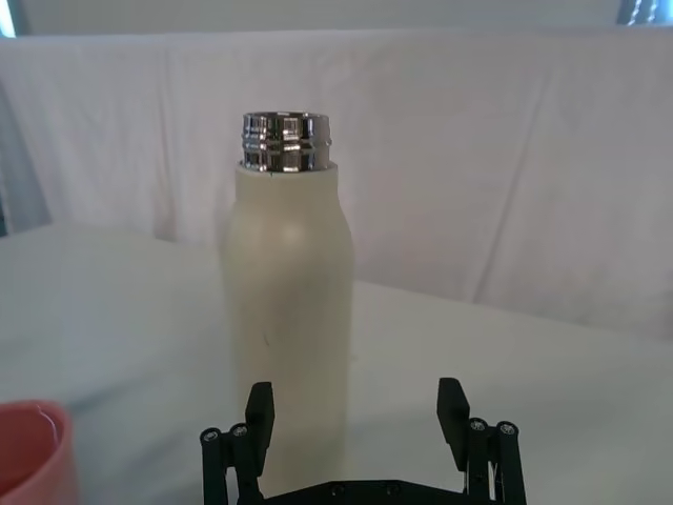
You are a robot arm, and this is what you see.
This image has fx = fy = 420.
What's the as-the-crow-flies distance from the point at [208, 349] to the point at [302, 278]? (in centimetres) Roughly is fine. about 26 centimetres
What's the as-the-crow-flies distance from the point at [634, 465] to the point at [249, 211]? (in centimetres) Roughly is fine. about 32 centimetres
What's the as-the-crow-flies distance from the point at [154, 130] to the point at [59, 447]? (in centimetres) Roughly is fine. about 59 centimetres
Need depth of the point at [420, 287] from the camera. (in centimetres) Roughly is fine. about 58 centimetres
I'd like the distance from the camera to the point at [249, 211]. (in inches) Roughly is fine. about 7 inches
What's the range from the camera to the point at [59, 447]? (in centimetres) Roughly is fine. about 18 centimetres
